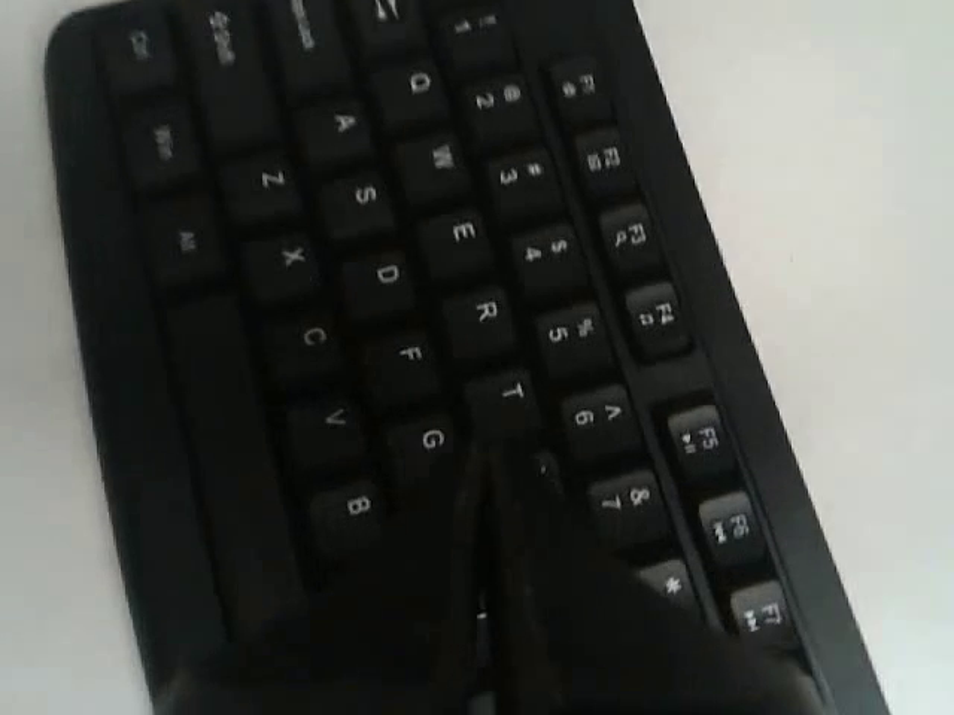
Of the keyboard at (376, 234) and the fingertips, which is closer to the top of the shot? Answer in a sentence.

The keyboard at (376, 234) is closer to the top edge than the fingertips.

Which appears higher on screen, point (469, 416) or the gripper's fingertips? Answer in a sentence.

Point (469, 416) is higher in the camera image.

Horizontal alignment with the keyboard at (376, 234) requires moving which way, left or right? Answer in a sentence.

To grasp the keyboard, the jaws have to slide left.

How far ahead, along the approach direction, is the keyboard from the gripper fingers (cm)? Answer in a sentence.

Along the gripper's pointing direction, the keyboard lies ahead of the fingertips by 5.8 cm.

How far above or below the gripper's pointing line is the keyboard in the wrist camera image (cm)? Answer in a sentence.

The end-effector-frame vertical offset from the gripper line to the keyboard comes out to 3.7 cm up.

